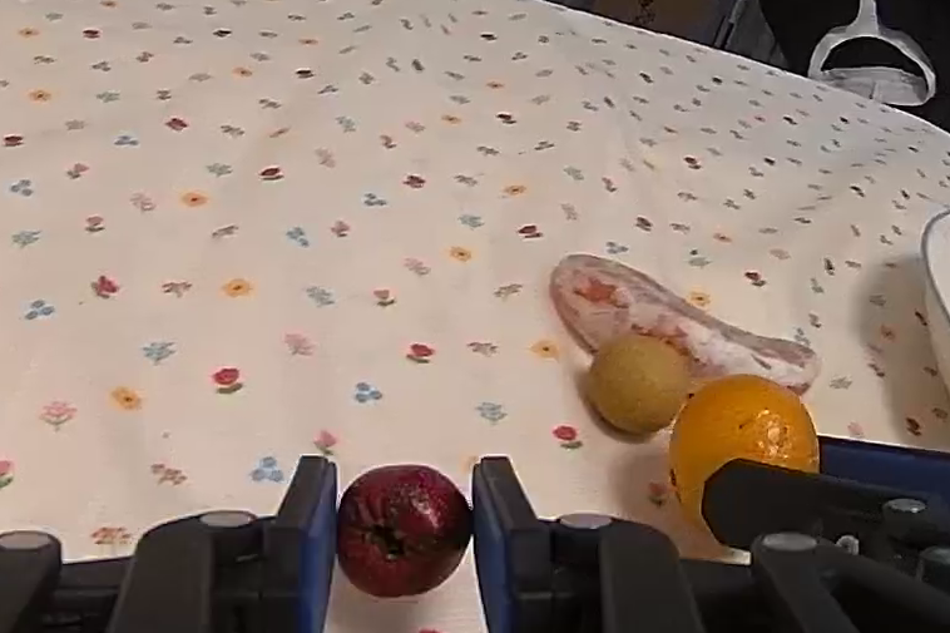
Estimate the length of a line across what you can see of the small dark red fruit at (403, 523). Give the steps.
Real span ≈ 2.1 cm
Edges: (403, 464), (403, 597)
Span in the image = 597 − 464 = 133 px
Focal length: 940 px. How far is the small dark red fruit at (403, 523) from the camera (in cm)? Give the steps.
Depth = focal length × real span ÷ span in the image = 940 × 2.1 ÷ 133 = 14.8 cm
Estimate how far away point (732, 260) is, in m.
0.329
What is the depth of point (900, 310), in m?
0.338
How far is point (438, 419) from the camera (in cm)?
23.4
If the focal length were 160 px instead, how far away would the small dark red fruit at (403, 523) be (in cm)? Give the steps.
Depth = focal length × real span ÷ span in the image = 160 × 2.1 ÷ 133 = 2.5 cm
